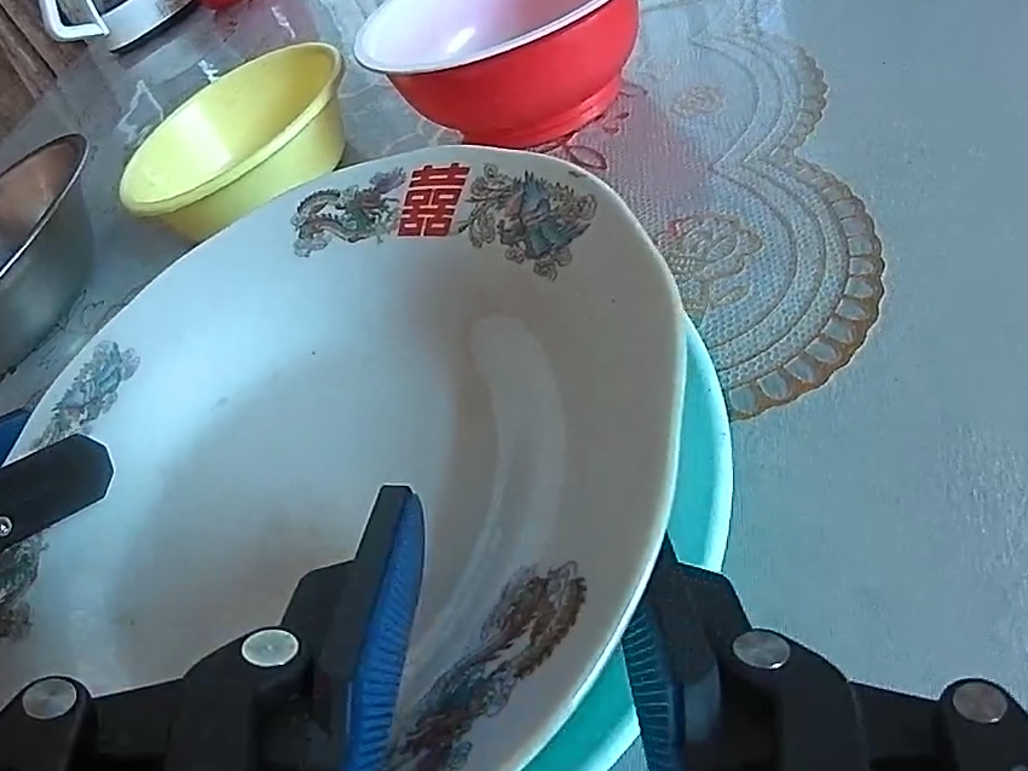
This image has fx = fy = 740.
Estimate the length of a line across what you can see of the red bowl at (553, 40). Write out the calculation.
Actual size ≈ 8.8 cm
Opposite edges: (393, 85), (638, 3)
Size in pixels = √((638 - 393)² + (85 - 3)²) = 258 px
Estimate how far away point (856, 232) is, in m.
0.19
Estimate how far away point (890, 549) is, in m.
0.13
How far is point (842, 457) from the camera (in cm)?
15.1
